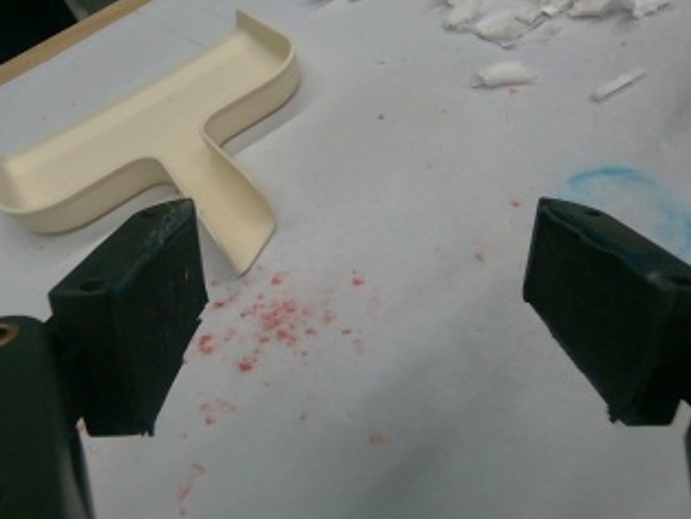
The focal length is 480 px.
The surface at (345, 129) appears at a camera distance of 23.7 centimetres.
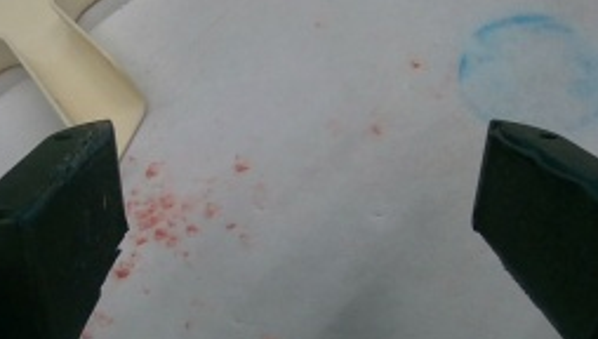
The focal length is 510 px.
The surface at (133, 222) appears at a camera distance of 16.7 centimetres.
